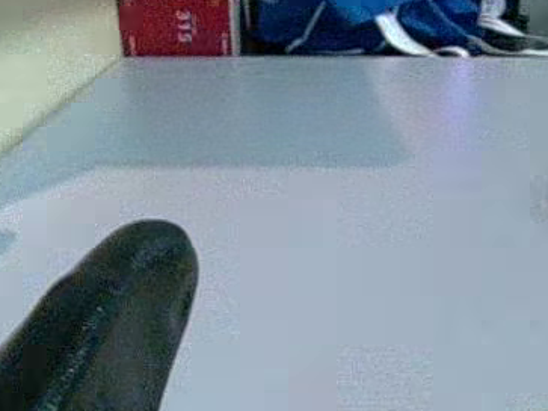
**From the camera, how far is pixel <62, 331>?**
69 mm

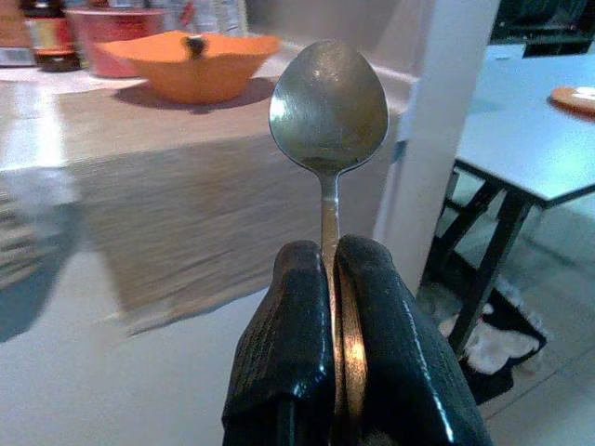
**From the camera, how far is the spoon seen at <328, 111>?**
126 mm

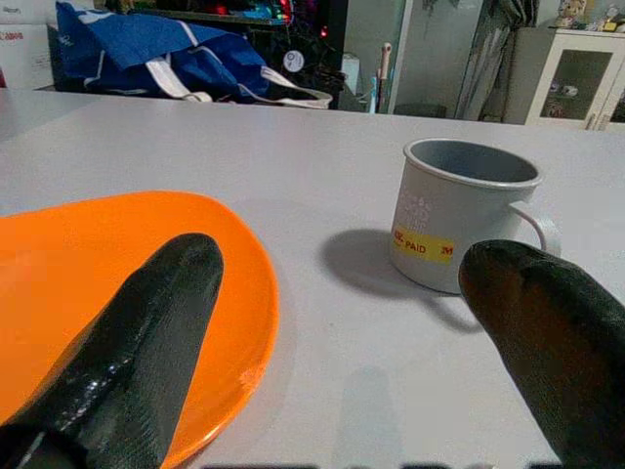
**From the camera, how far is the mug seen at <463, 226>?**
225 mm

